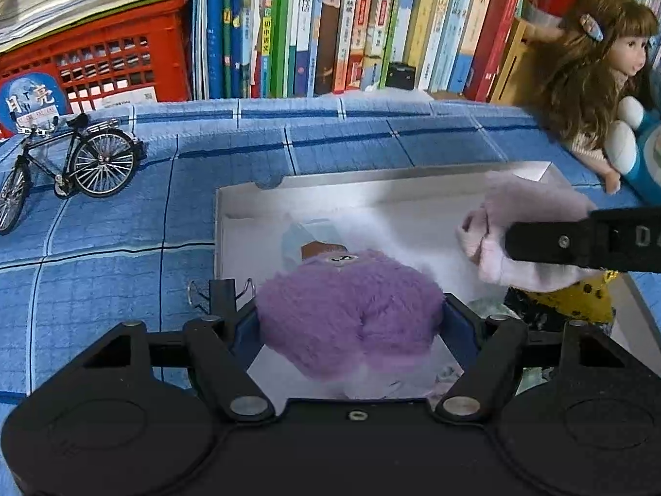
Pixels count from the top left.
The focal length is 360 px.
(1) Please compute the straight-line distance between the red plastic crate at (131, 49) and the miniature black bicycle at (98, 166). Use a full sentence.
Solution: The direct distance between the red plastic crate at (131, 49) and the miniature black bicycle at (98, 166) works out to 110 mm.
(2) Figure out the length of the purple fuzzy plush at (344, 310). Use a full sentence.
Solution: The estimate for the length of the purple fuzzy plush at (344, 310) is 67 mm.
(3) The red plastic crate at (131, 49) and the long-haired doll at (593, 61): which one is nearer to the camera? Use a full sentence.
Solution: Of the two, the red plastic crate at (131, 49) and the long-haired doll at (593, 61), the one nearest the camera is the red plastic crate.
